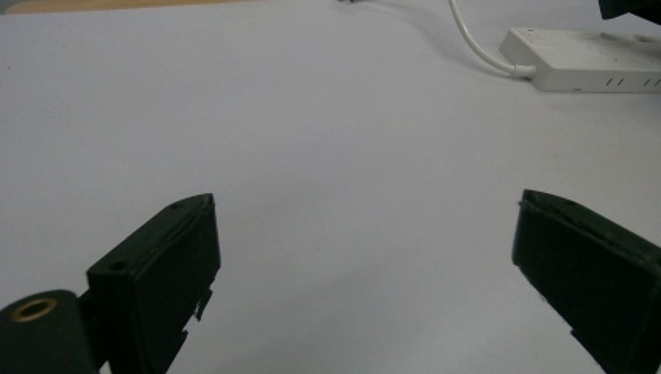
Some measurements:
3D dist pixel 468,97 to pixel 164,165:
25.3cm
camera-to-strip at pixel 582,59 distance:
32.4cm
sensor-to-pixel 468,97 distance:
30.1cm
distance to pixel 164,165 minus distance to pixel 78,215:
3.1cm
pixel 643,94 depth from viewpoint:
34.2cm
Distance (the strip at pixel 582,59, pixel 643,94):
8.1cm
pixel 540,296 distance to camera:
17.2cm
